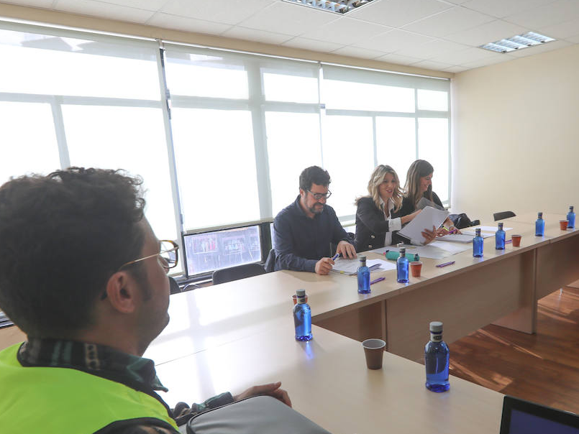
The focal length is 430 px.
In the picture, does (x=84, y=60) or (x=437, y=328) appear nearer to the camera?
(x=437, y=328)

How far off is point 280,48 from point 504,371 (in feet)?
13.1

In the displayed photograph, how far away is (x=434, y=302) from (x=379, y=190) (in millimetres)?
1200

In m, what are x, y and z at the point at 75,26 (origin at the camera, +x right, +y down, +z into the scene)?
(-1.72, -1.55, 3.82)

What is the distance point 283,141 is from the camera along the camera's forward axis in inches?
204

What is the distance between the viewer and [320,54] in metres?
5.27

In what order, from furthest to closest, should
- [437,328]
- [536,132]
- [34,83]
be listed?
[536,132], [34,83], [437,328]

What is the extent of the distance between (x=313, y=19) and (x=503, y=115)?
354cm

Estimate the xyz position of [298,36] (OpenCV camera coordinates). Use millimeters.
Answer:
(118, -1853, 4584)

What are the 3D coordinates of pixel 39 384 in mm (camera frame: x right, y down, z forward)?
(-320, 219, 576)

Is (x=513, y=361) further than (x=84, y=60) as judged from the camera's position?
No

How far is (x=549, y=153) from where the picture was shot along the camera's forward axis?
5.60 meters

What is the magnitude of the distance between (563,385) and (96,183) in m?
2.90

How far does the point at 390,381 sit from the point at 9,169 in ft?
11.9

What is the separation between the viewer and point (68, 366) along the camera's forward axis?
2.08 ft

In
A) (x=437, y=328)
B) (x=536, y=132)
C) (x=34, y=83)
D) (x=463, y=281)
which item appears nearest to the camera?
(x=437, y=328)

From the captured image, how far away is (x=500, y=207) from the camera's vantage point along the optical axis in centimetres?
626

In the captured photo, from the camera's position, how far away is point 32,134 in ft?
12.4

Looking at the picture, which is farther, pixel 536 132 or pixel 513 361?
pixel 536 132

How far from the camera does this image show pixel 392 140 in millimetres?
6176

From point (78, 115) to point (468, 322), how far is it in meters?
3.60

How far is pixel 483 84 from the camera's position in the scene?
6.29 metres

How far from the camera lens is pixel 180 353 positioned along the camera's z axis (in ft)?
5.30
